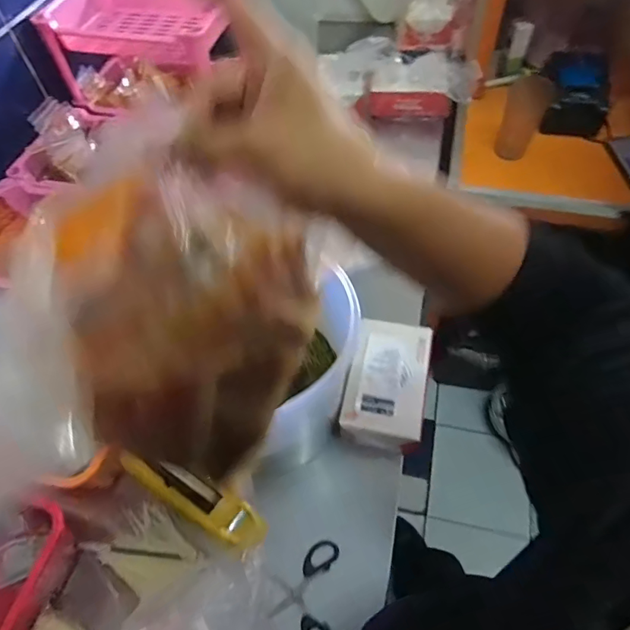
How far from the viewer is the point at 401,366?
677 mm

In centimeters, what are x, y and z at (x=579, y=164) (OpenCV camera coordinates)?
(57.3, -32.7, 102.7)

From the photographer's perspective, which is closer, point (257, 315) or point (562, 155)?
point (257, 315)

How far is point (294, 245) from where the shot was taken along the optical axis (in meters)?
0.288

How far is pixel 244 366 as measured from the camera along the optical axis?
0.284m

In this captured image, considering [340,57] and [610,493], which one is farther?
[340,57]

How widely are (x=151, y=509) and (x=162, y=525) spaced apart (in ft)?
0.079

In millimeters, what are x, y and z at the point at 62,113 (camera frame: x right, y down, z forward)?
(-462, -367, 863)

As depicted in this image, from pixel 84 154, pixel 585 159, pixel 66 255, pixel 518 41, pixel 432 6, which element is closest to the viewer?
pixel 66 255

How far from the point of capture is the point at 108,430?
0.282 metres

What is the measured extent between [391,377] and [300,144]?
46.6 centimetres

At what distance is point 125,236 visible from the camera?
26.3 centimetres

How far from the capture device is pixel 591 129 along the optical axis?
3.537ft

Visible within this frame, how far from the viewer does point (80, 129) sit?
0.868m

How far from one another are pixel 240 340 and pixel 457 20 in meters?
1.342

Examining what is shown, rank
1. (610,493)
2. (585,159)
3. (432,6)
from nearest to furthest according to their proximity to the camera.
(610,493), (585,159), (432,6)

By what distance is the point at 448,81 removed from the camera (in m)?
1.071

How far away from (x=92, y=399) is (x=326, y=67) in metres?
1.150

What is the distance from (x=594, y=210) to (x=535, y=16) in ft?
2.197

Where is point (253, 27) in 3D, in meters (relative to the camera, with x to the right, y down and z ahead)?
(-0.033, -0.151, 0.250)

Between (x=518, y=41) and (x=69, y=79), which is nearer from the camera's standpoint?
(x=69, y=79)

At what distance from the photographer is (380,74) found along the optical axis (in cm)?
110.9
